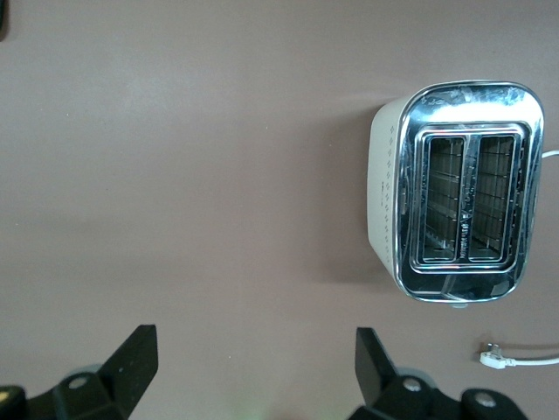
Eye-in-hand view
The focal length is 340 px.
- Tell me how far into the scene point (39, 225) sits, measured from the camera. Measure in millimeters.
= 593
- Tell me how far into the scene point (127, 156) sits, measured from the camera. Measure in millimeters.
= 564
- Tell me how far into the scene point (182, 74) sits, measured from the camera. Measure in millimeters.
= 535
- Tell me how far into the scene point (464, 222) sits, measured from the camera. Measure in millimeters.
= 384
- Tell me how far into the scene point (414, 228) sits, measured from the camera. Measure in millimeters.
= 383
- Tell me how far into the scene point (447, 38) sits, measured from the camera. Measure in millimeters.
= 508
